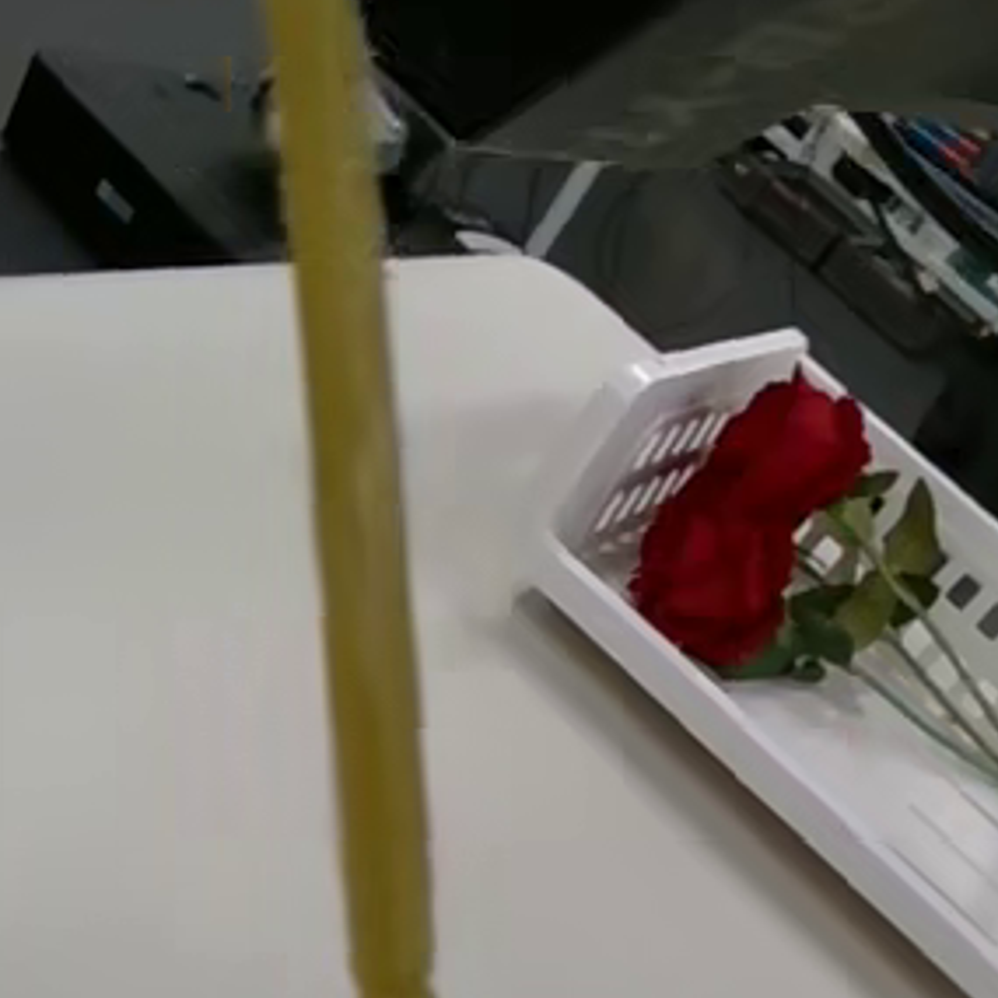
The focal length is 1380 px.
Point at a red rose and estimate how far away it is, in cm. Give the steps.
Position in the image: (709, 583)
Opposite edges: (645, 541), (782, 612)
Apparent size = sqrt((782 - 645)^2 + (612 - 541)^2) = 154 px
Physical size ≈ 7.6 cm
Depth = focal length * physical size / apparent size = 1380 * 7.6 / 154 = 68.1 cm
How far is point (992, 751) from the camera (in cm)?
80.5
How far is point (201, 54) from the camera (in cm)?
308.1
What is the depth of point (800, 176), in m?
4.618
